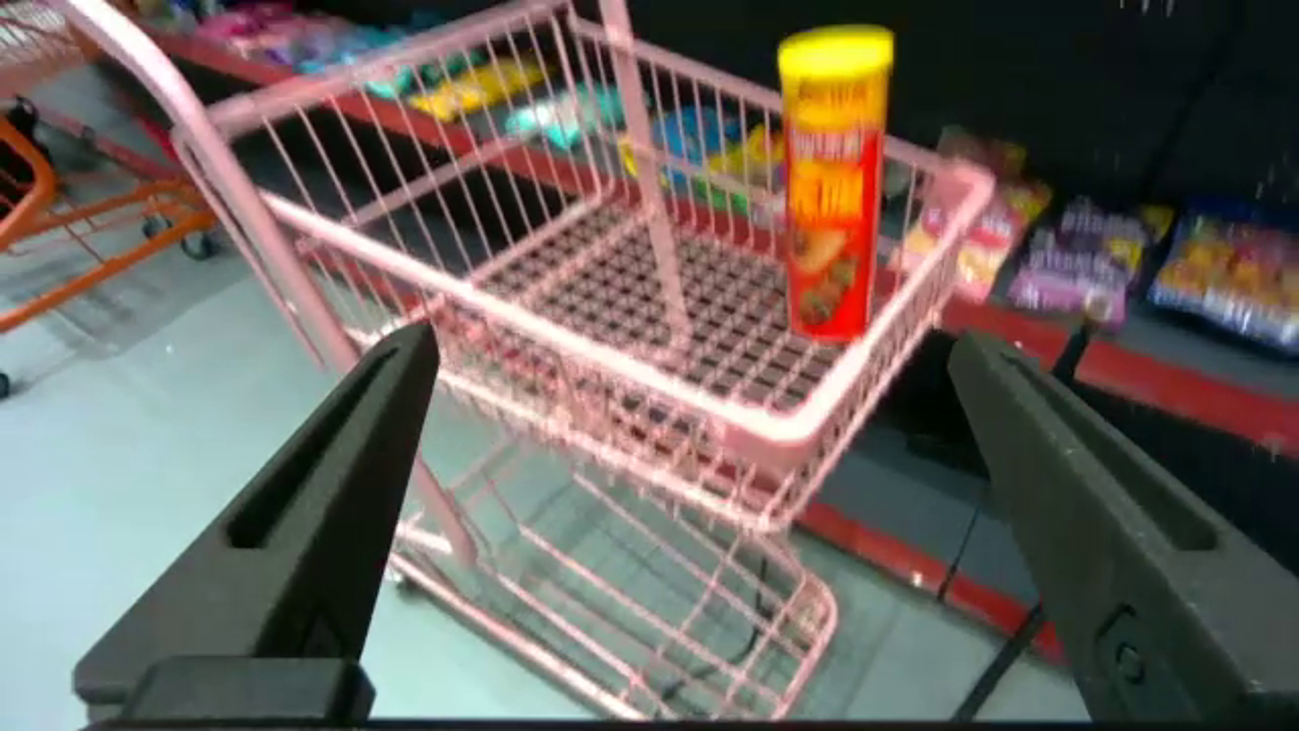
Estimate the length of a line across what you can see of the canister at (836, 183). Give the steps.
Actual size ≈ 6.3 cm
Edges: (786, 183), (881, 183)
Apparent size = 881 − 786 = 95 px
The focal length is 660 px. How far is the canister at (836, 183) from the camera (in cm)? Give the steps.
Depth = focal length × actual size ÷ apparent size = 660 × 6.3 ÷ 95 = 43.8 cm
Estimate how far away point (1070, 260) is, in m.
0.696
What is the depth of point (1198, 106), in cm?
75.2
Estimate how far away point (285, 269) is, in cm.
44.3
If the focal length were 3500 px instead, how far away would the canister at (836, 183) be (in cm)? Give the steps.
Depth = focal length × actual size ÷ apparent size = 3500 × 6.3 ÷ 95 = 232.1 cm
